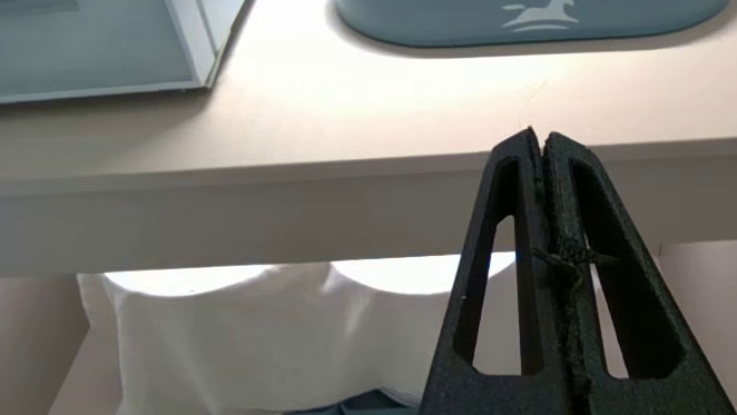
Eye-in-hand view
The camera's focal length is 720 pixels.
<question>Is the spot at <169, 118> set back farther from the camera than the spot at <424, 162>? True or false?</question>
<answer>true</answer>
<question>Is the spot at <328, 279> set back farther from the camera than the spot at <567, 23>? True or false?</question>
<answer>true</answer>
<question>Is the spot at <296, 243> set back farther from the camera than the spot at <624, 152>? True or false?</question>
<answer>true</answer>
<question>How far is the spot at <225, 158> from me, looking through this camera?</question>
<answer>486 mm</answer>
